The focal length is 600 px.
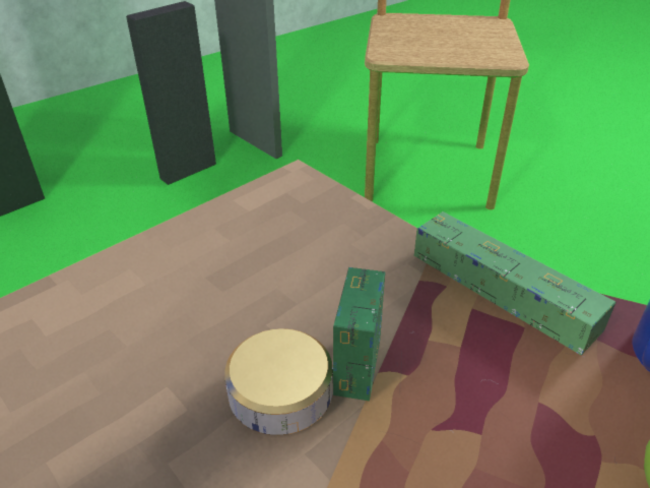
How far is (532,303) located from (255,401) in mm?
261

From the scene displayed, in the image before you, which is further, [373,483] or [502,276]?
[502,276]

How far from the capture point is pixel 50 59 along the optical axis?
2442mm

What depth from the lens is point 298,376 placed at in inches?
18.11

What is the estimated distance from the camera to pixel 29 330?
54.7 centimetres

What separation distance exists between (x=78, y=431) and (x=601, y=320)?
0.437 metres

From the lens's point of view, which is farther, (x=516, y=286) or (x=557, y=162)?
(x=557, y=162)

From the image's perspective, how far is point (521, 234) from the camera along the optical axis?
176.4 centimetres

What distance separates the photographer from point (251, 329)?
1.792ft

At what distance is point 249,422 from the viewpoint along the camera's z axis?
0.454 m

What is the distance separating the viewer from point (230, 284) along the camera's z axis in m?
0.595

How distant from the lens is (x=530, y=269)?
55.1 cm

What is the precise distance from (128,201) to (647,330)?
1.681 meters

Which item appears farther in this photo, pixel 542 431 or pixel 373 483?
pixel 542 431

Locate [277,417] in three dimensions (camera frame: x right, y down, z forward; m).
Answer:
(-0.035, 0.128, 0.441)

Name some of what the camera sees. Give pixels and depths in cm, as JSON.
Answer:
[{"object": "box", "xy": [358, 333], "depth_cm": 43.6}, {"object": "can", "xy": [279, 381], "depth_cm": 45.6}]

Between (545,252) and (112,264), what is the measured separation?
4.499 ft

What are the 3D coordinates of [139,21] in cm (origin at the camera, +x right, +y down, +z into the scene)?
(-51.2, -61.3, 165.3)
